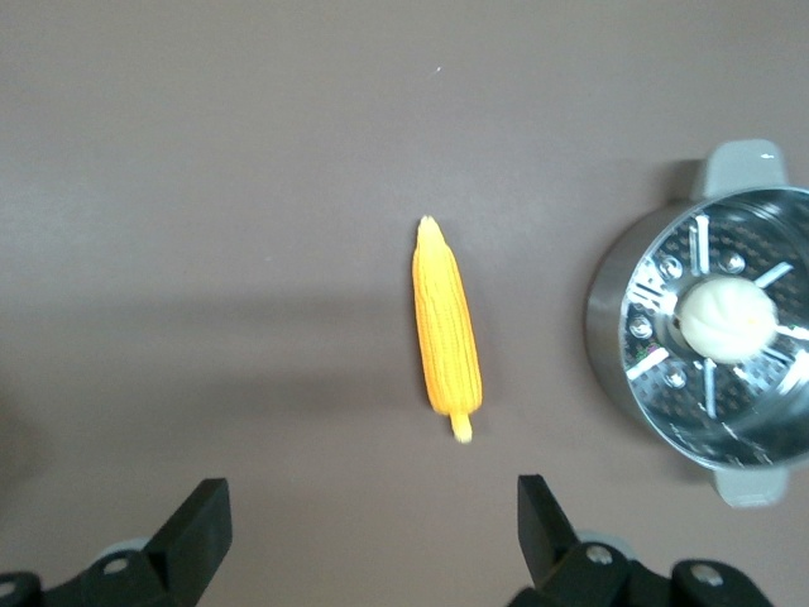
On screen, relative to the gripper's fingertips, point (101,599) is lower.
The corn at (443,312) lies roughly 10.6 inches from the fingertips.
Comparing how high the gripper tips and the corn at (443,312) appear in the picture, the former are lower.
